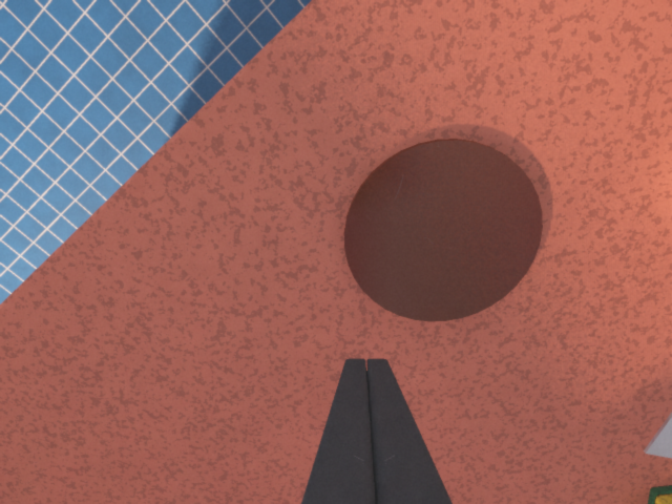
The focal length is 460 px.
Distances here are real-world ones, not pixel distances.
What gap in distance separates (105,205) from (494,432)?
277mm

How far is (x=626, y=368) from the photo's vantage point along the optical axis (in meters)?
0.283

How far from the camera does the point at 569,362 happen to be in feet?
0.925

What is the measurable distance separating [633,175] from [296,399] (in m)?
0.230

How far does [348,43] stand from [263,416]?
0.756 ft

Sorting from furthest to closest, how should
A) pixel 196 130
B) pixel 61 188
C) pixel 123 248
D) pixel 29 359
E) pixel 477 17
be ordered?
pixel 61 188
pixel 29 359
pixel 123 248
pixel 196 130
pixel 477 17

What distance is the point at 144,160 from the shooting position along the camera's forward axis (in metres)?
1.087

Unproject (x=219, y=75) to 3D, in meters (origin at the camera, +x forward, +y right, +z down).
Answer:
(1.005, -0.254, -0.387)

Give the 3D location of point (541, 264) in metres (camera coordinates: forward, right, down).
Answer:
(0.253, 0.113, 0.007)

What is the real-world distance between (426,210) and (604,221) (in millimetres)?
95

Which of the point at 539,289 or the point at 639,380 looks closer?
the point at 539,289

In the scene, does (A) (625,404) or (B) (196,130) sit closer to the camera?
(B) (196,130)

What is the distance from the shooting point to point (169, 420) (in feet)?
1.003

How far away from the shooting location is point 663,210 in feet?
0.785

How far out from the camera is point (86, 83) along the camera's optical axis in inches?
39.96

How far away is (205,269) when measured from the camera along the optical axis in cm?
25.7

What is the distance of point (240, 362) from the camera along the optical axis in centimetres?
28.5
